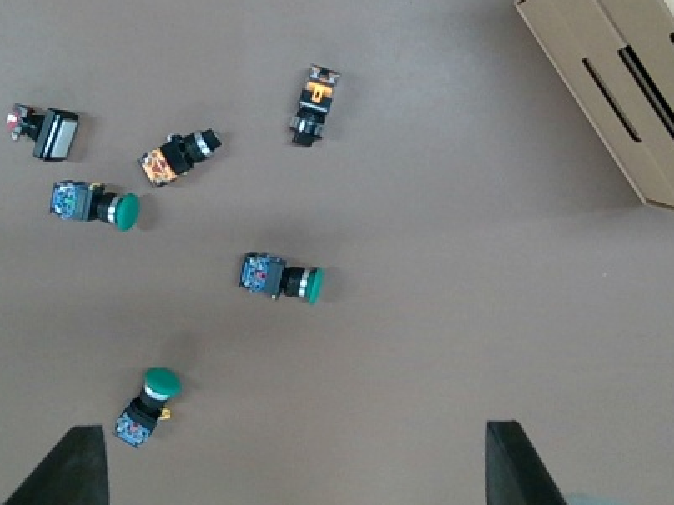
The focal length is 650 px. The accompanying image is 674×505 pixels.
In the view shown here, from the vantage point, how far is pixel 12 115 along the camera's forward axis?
627 mm

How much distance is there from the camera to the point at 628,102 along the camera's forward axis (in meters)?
0.519

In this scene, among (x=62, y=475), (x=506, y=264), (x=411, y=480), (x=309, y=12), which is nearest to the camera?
(x=62, y=475)

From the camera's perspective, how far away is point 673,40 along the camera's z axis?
15.56 inches

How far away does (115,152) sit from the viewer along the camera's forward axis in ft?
2.129

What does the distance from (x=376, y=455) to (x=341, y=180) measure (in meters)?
0.297

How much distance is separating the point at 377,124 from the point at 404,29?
0.097 metres

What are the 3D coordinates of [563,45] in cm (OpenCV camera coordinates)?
(20.5, -18.7, 56.9)

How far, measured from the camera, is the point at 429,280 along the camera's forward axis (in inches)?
26.32

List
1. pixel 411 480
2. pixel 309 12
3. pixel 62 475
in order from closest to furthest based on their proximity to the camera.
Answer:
pixel 62 475 → pixel 309 12 → pixel 411 480

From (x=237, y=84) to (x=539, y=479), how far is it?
568 millimetres

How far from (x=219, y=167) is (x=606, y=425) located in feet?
1.598

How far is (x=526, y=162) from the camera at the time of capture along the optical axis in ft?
2.107

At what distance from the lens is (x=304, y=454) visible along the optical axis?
2.324 ft

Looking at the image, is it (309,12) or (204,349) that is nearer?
(309,12)

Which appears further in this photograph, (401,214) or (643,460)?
(643,460)

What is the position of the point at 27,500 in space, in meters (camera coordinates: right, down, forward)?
(-0.056, 0.045, 0.120)

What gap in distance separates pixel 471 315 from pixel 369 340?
0.108 m

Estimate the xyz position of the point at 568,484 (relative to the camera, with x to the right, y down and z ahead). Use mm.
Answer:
(247, 247, 708)

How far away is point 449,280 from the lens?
2.192ft

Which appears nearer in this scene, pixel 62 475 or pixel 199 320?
pixel 62 475

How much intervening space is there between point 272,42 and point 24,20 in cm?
25.0

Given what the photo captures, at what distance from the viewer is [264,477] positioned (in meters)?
0.714
